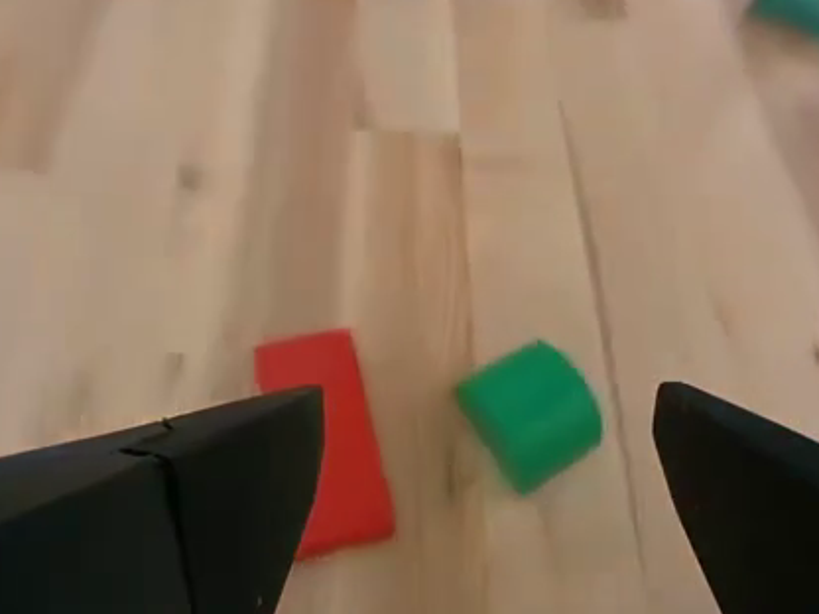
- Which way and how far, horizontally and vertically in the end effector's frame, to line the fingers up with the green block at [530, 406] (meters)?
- You'd move 0.02 m to the right and 0.04 m down.
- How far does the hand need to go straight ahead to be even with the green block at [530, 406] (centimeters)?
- 7 cm ahead.
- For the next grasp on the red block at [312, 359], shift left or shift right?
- For the red block at [312, 359], it's left.
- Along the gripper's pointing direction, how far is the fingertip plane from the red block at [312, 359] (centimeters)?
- The red block at [312, 359] is 7 cm ahead.
